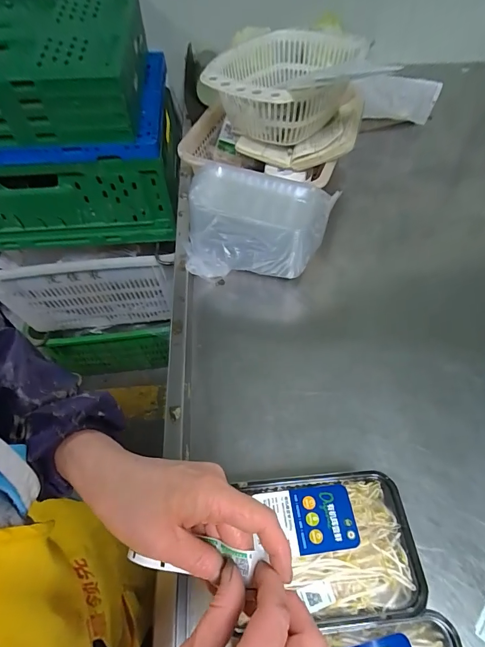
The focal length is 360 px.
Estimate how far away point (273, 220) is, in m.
0.514
